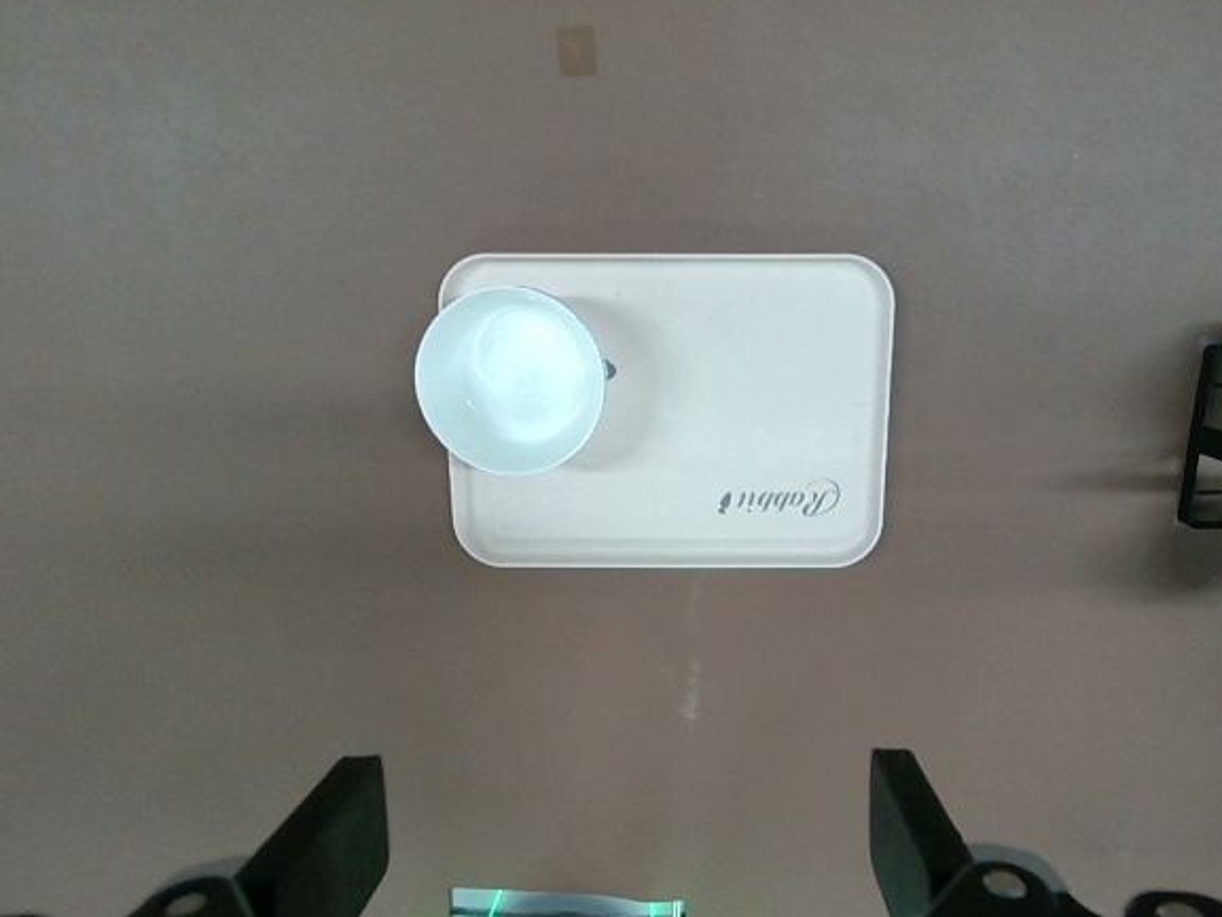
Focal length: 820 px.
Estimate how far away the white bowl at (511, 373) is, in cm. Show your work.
Actual size: about 12.0 cm
Edge pixels: (510, 286), (510, 473)
Size in pixels = 473 - 286 = 187 px
Distance from the camera = focal length * actual size / size in pixels = 820 * 12.0 / 187 = 52.6 cm
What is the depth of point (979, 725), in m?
0.632
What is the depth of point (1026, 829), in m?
0.652
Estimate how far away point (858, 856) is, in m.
0.659
